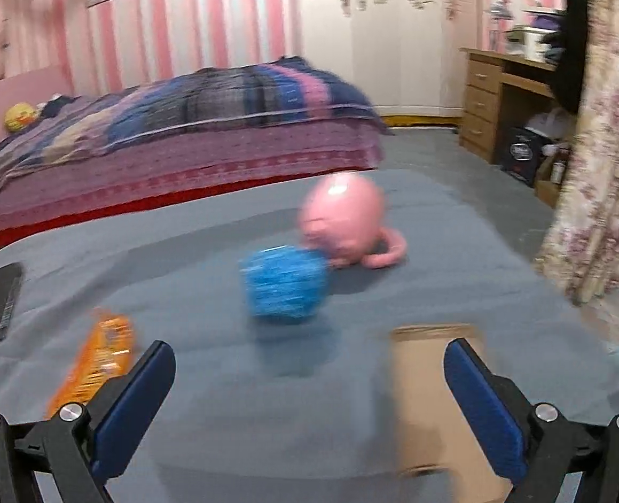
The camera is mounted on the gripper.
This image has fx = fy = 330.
<question>From the camera, how far is the crumpled blue wrapper? Tell me briefly.</question>
<answer>The crumpled blue wrapper sits 24.1 centimetres from the camera.</answer>
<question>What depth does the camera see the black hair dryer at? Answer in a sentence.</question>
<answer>I don't see the black hair dryer anywhere in the frame.</answer>
<question>Give the pixel coordinates of the orange snack packet.</question>
<answer>x=96, y=368</answer>
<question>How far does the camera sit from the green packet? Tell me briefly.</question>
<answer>I don't see any green packet in this image.</answer>
<question>Of the two, the surface at x=273, y=288 and the surface at x=387, y=38, which is closest to the camera? Answer in a sentence.</question>
<answer>For the surface at x=273, y=288 versus the surface at x=387, y=38, closer to the camera is the surface at x=273, y=288.</answer>
